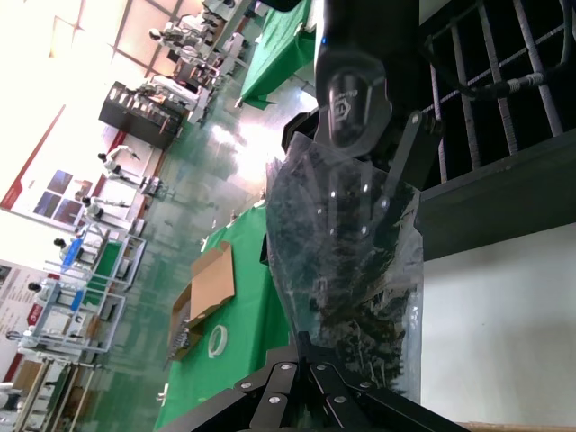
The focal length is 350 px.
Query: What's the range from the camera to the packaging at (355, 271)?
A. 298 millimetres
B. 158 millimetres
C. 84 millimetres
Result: B
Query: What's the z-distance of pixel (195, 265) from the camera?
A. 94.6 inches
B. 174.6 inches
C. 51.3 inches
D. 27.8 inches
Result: C
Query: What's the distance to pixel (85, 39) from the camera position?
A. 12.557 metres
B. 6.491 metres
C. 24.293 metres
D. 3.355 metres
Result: B
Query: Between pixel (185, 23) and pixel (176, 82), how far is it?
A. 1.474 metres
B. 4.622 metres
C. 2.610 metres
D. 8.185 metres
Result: A
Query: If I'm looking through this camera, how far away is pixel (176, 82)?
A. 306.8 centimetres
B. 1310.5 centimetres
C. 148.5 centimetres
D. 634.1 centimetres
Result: D
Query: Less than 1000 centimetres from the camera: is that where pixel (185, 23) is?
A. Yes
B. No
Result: A
